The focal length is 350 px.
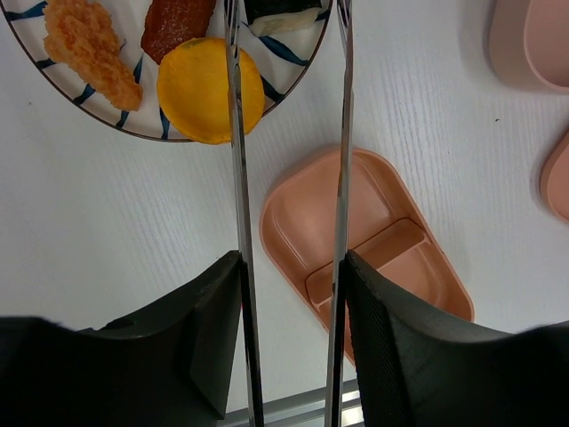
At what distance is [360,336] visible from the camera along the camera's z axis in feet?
0.369

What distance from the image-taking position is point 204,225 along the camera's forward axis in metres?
0.271

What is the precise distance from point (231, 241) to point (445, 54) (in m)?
0.210

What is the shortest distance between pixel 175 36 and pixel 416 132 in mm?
179

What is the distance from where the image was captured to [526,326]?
1.049ft

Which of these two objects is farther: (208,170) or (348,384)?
(348,384)

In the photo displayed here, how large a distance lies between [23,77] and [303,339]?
29.0 centimetres

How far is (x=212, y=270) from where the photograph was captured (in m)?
0.119

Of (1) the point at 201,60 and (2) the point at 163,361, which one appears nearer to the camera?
(2) the point at 163,361

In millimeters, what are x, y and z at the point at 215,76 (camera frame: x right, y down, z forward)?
(-44, -82, 207)

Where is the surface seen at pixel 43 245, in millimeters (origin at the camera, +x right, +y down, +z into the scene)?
(-192, 24, 268)

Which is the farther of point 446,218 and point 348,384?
point 348,384

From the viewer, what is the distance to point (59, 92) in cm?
23.6

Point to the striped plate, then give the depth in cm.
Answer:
[132,131], 23.7 cm

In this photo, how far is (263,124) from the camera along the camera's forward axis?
251 millimetres

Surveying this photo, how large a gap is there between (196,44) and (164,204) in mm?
118

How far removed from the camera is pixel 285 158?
0.260m

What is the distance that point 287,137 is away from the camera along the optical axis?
0.255 m
